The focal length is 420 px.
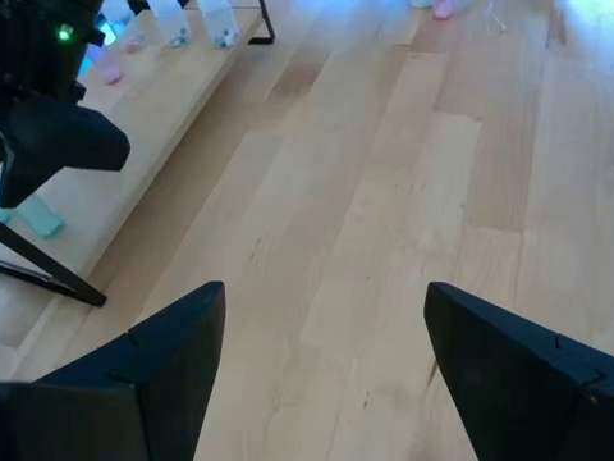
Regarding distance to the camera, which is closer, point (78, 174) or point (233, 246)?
point (233, 246)

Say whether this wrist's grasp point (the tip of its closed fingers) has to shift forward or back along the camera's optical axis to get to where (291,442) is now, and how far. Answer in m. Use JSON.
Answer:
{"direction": "forward", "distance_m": 0.163}

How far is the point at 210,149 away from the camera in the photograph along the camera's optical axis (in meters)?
0.455

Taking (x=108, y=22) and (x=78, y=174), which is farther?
(x=108, y=22)

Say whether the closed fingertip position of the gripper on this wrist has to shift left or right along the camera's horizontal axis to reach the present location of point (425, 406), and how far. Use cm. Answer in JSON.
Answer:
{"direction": "right", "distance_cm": 7.2}

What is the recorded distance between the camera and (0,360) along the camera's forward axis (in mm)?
344

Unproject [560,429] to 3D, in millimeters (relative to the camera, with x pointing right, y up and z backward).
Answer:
(37, -29, -62)

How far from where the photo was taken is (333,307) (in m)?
0.323

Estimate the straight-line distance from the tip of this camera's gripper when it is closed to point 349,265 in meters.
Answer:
0.235

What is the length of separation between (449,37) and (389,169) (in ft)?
0.723

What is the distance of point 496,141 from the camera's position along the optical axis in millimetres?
393

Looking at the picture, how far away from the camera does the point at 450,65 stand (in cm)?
46.8

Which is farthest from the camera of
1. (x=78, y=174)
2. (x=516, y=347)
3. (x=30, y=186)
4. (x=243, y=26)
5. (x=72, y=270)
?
(x=243, y=26)

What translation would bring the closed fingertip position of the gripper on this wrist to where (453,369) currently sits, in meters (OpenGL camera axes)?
(0.028, -0.011, 0.017)

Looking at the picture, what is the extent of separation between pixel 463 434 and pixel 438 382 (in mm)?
34

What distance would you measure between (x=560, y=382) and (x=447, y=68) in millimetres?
467

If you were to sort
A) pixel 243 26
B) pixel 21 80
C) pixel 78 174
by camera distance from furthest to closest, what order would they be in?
pixel 243 26, pixel 78 174, pixel 21 80

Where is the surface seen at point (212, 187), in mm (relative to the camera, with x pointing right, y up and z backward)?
(-97, 44, -420)

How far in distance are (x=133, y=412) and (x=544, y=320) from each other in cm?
30.3

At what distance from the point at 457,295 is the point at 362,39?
503 mm

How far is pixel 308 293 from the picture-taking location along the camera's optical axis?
33.4cm

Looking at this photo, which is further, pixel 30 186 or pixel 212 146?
pixel 212 146

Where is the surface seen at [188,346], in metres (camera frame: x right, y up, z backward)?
(-0.023, -0.023, -0.080)

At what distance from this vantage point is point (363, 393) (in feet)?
0.928

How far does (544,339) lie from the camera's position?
74mm

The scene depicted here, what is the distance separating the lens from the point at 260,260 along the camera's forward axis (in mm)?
360

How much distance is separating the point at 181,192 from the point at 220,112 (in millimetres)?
125
